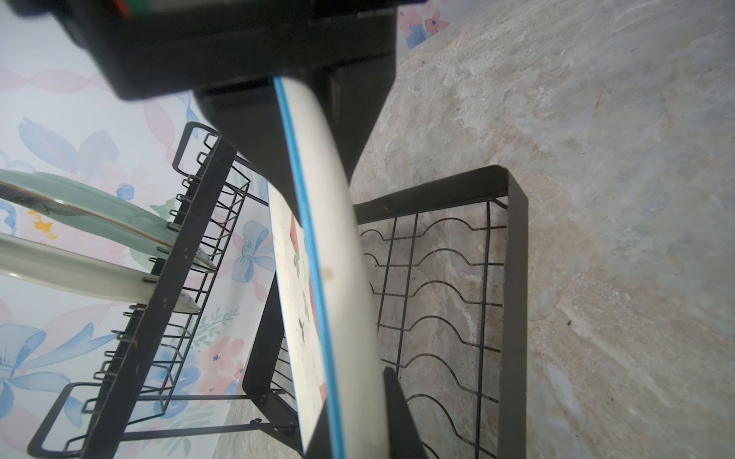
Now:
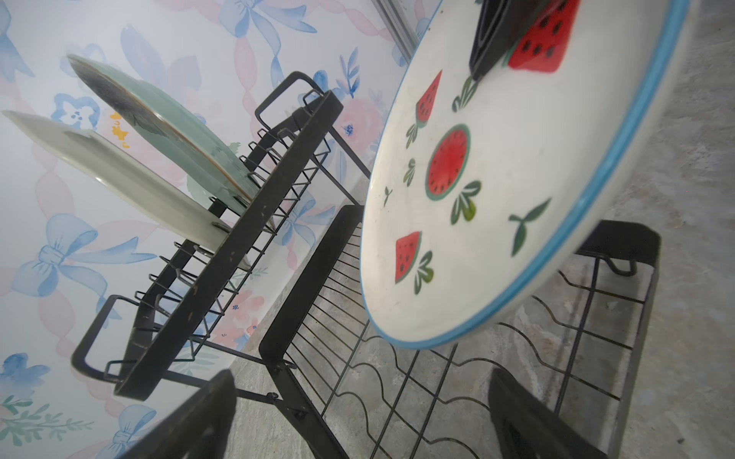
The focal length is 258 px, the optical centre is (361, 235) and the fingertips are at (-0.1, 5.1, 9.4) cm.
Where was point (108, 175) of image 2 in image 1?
[21, 268]
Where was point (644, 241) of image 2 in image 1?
[502, 177]
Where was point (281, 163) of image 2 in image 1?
[192, 205]
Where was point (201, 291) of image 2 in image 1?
[142, 343]
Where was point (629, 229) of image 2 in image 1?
[493, 171]
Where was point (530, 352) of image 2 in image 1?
[459, 297]
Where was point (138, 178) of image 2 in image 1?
[55, 261]
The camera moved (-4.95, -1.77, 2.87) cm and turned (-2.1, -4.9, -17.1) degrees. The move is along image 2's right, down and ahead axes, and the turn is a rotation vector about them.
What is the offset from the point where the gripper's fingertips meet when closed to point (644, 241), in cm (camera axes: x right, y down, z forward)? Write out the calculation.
Same point in image 1: (502, 177)
Lens distortion: small
Corrected for the turn = (502, 177) rotated by (2.1, 4.9, 17.1) degrees = (546, 214)
Disparity in x = 546 - 644 = -98 px
Pixels from centre = 546 - 361 = 185 px
Depth = (focal length * move right - pixels from centre * move ahead) / disparity = (258 * (-4.95) - 185 * 2.87) / (-98) = (-1277.1 - 530.95) / (-98) = -1808.05 / (-98) = 18.4 cm
Right of the camera = (x - centre x) * depth / focal length = (644 - 361) * 18.4 / 258 = 20.2 cm
Down from the camera = (y - centre y) * depth / focal length = (241 - 235) * 18.4 / 258 = 0.4 cm
Offset = (right, down, depth) - fingertips = (20.2, 0.4, 18.4) - (-0.1, 5.1, 9.4) = (20.3, -4.7, 9.0) cm
Between the fingers? no
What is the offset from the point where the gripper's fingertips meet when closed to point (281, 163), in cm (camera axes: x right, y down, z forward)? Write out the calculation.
Same point in image 1: (192, 205)
Lens distortion: small
Corrected for the turn = (192, 205) rotated by (2.1, 4.9, 17.1) degrees = (237, 154)
Disparity in x = 237 - 281 = -44 px
Pixels from centre = 237 - 361 = -124 px
Depth = (focal length * move right - pixels from centre * move ahead) / disparity = (258 * (-4.95) - (-124) * 2.87) / (-44) = (-1277.1 - (-355.88)) / (-44) = -921.22 / (-44) = 20.9 cm
Right of the camera: about -6.6 cm
Down from the camera: about -5.5 cm
Offset = (right, down, depth) - fingertips = (-6.6, -5.5, 20.9) - (-0.1, 5.1, 9.4) = (-6.5, -10.6, 11.5) cm
Between the fingers? no
